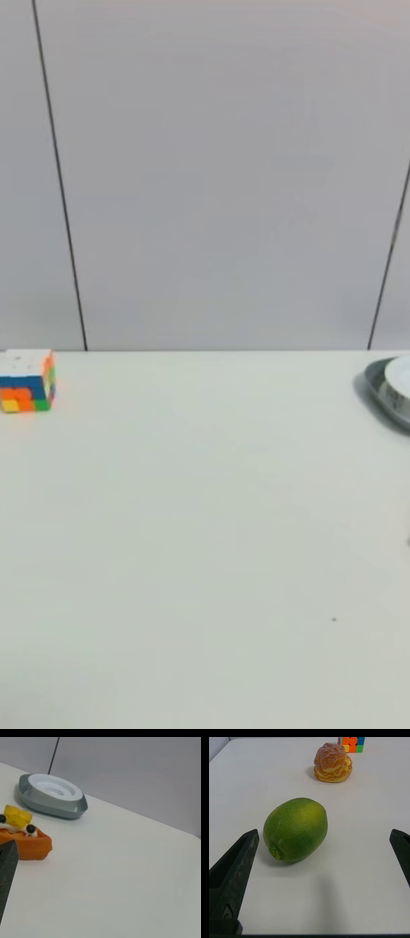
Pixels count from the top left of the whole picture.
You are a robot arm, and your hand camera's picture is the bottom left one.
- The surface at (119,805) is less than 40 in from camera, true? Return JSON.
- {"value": true}
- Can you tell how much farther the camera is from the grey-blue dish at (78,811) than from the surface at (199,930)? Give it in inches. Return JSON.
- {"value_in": 5.8}
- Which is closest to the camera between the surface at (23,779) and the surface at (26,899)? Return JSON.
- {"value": "surface at (26,899)"}
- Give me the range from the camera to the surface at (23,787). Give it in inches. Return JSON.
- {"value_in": 21.6}
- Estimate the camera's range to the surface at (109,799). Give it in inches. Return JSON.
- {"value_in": 27.0}
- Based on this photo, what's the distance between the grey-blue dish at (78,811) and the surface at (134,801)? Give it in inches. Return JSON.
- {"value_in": 7.5}
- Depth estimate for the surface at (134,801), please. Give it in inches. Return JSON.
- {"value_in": 27.0}
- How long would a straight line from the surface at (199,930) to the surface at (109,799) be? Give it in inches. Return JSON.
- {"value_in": 15.1}
